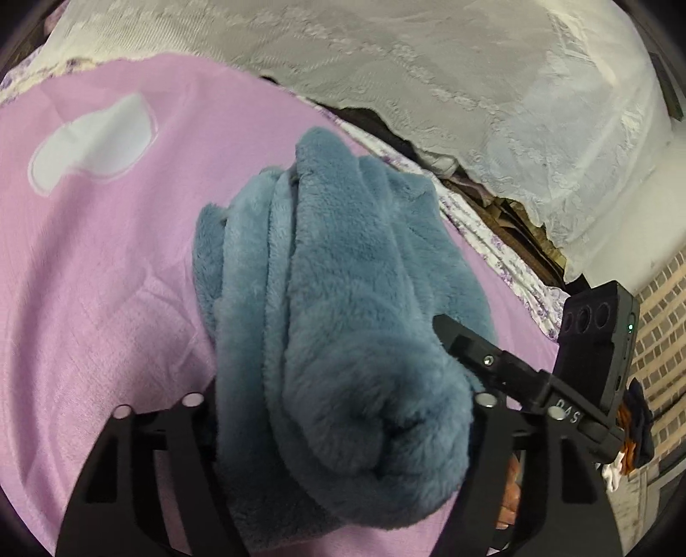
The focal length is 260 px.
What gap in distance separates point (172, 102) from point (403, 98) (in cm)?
44.7

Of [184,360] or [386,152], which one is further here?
[386,152]

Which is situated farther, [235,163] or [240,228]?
[235,163]

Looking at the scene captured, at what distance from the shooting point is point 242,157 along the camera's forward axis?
220 millimetres

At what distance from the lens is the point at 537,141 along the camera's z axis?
432 mm

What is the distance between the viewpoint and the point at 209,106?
9.29 inches

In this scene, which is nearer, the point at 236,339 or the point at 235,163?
the point at 236,339

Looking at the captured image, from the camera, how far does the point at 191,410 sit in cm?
6.7

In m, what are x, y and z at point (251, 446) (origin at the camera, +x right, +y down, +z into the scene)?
(-0.028, 0.053, 0.070)

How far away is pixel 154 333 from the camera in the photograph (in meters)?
0.100

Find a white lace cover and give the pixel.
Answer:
[428,86]

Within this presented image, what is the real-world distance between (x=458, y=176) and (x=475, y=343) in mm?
585

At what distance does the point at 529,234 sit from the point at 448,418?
2.661 feet

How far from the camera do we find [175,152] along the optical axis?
17.3 cm

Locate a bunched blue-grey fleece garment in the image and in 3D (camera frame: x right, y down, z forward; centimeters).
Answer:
[343,266], at (0.1, -0.5, 8.8)

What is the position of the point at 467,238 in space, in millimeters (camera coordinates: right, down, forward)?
(219, -75, 412)

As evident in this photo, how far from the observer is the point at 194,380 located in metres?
0.100

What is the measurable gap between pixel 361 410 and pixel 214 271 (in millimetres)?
98

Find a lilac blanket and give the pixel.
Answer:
(107,266)

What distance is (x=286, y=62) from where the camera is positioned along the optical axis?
1.272 feet
